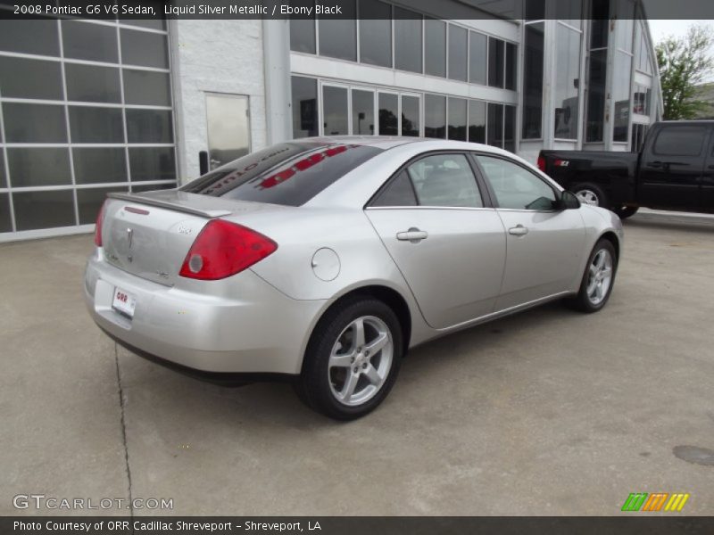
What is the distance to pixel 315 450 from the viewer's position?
2.91 m

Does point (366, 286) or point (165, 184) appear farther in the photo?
point (165, 184)

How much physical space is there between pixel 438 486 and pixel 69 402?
2234 millimetres

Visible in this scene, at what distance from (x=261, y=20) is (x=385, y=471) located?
1029 cm

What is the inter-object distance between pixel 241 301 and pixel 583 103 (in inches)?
868

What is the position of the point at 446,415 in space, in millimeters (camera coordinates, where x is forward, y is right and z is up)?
(3271, 502, -831)

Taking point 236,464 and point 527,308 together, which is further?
point 527,308

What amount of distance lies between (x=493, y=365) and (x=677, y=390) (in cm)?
112

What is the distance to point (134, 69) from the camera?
9.98m

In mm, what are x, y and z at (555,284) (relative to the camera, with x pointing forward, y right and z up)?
(4641, 1576, -138)

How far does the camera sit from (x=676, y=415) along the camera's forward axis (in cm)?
327

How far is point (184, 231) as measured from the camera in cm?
281

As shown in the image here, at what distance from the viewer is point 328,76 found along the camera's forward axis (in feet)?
42.9

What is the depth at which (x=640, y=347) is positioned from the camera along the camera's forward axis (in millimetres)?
4387

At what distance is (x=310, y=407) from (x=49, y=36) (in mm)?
8640

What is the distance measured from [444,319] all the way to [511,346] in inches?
38.2

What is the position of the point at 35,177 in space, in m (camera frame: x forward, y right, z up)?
(9.18, -5.05, 1.41)

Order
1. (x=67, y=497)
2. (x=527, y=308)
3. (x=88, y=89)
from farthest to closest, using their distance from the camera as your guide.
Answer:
(x=88, y=89) → (x=527, y=308) → (x=67, y=497)

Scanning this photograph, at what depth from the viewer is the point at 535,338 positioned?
4.59m

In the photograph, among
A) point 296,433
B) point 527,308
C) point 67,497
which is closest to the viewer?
point 67,497

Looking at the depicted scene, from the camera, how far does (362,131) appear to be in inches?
554

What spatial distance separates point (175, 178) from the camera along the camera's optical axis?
10852mm

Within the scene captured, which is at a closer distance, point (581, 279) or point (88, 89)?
point (581, 279)
